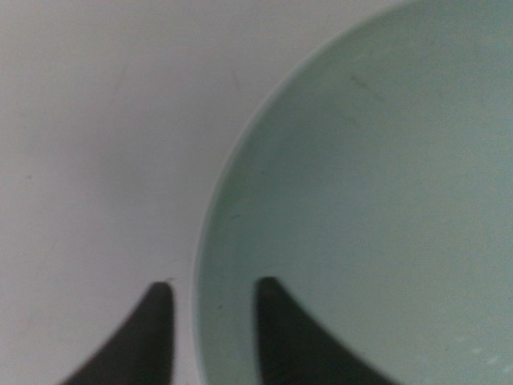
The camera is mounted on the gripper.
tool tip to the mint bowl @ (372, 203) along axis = 2 in.
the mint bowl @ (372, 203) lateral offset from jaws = 2 in right.
